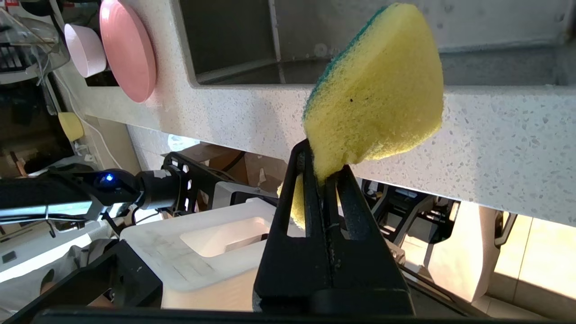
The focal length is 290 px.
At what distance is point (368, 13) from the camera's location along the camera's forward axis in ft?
1.57

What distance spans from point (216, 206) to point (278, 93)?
0.31 m

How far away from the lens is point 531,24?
349 mm

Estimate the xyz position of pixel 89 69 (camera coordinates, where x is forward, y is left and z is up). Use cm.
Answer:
(70.6, 48.7, 22.6)

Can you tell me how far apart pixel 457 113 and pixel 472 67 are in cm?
10.5

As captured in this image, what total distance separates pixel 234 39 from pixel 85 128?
974mm

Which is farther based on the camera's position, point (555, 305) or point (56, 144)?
point (56, 144)

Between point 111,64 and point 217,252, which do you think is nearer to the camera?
point 217,252

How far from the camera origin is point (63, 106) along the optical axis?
3.908 ft

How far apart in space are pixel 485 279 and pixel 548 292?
275 millimetres

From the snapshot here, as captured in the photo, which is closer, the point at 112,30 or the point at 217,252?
the point at 217,252

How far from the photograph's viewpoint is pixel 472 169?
9.96 inches

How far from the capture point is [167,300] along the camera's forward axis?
0.27 m

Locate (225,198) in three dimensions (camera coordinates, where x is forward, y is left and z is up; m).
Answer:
(0.572, 0.126, -0.071)

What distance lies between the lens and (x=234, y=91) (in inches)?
17.21

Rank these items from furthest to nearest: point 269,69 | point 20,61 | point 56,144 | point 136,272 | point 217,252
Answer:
point 56,144 → point 20,61 → point 269,69 → point 217,252 → point 136,272

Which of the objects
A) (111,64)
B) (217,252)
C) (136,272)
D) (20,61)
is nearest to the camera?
(136,272)

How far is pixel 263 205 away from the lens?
0.51 meters

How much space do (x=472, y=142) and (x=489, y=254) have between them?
0.90m

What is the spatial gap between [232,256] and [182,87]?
342 millimetres

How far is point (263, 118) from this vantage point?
413 mm

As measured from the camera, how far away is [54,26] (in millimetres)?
915

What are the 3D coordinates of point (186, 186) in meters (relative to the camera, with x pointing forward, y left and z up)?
(0.663, 0.235, -0.056)
